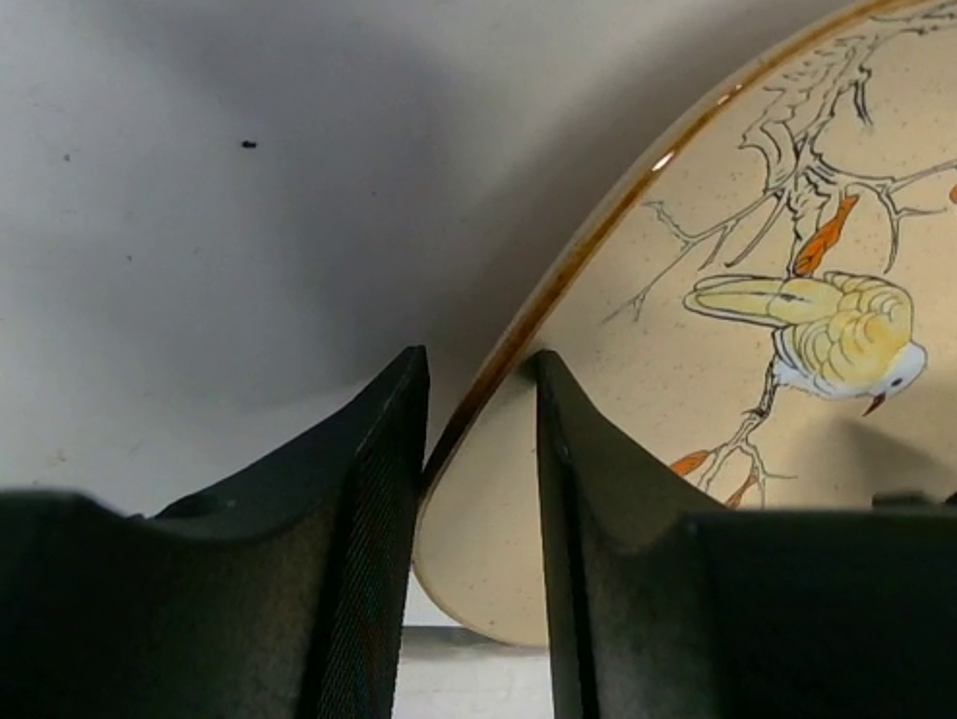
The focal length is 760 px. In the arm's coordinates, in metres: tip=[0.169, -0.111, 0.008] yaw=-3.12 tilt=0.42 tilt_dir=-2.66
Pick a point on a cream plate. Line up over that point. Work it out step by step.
Cream plate: pixel (857, 272)
Spot straight below the gripper: (478, 356)
Gap right in the image ≈ 0.080 m
Gap up in the image ≈ 0.006 m
Image right, in the arm's axes = (cos(yaw), sin(yaw)) = (cos(-3.12), sin(-3.12)) = (-1.000, -0.022)
Image up, in the arm's axes = (-sin(yaw), cos(yaw)) = (0.022, -1.000)
Move = gap right · image right + gap up · image up = 0.080 · (-1.000, -0.022) + 0.006 · (0.022, -1.000) = (-0.080, -0.008) m
Goal = tip + move = (0.169, -0.111) + (-0.080, -0.008) = (0.089, -0.119) m
Distance to move = √((-0.080)² + (-0.008)²) = 0.080 m
Lined up already (within 0.02 m)? 0.080 ≥ 0.02, so no
